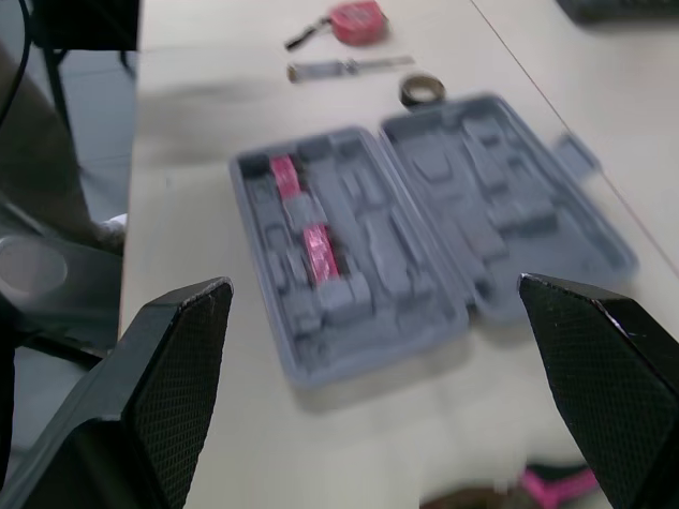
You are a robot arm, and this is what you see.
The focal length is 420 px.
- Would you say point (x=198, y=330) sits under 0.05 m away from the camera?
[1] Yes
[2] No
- [2]
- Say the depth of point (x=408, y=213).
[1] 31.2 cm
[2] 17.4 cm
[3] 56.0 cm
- [1]
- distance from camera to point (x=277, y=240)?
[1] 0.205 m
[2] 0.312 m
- [2]
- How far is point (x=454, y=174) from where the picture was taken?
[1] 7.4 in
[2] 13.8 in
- [2]
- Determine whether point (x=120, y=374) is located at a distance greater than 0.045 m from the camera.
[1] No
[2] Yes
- [2]
